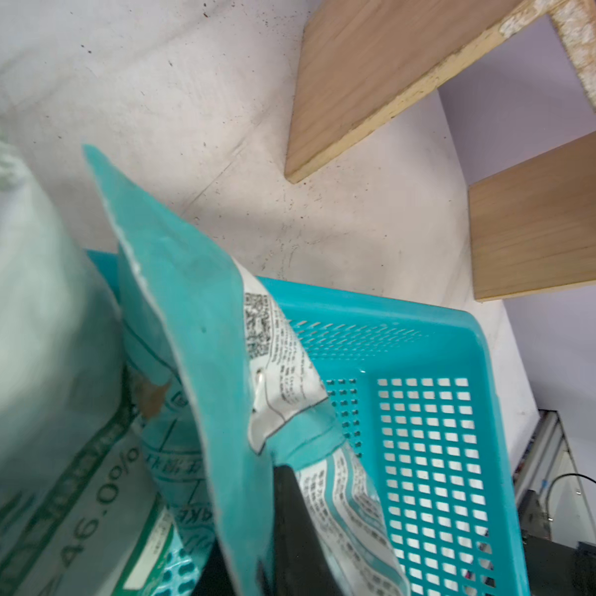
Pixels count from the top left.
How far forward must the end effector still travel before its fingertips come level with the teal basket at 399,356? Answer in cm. 18 cm more.
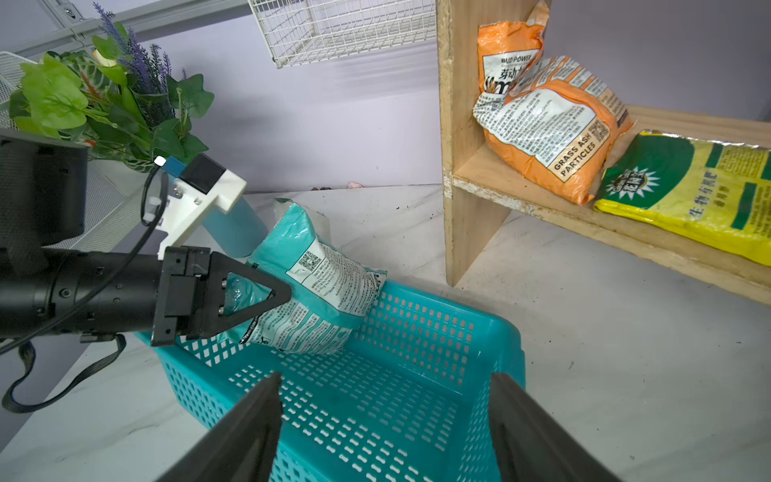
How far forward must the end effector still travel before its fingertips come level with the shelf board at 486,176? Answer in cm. 22 cm more.
